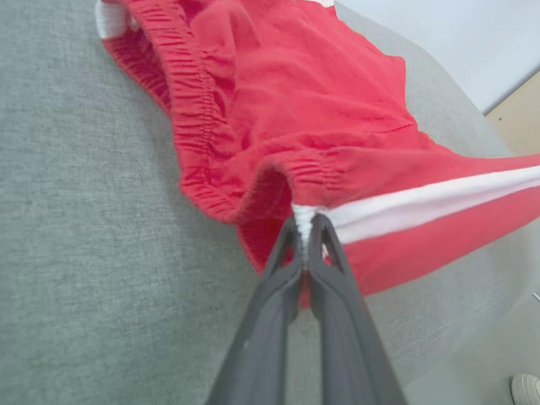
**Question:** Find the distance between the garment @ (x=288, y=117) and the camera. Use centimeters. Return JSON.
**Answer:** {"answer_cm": 20.9}

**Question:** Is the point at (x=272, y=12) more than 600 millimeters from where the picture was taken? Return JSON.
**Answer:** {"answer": false}

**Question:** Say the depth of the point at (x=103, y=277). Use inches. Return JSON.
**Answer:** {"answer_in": 5.0}

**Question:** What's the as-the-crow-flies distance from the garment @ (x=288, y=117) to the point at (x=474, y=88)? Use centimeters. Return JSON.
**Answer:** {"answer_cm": 118.5}

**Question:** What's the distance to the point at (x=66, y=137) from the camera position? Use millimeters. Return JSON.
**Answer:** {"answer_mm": 142}

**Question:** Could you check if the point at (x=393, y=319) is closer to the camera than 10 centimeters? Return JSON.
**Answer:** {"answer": false}

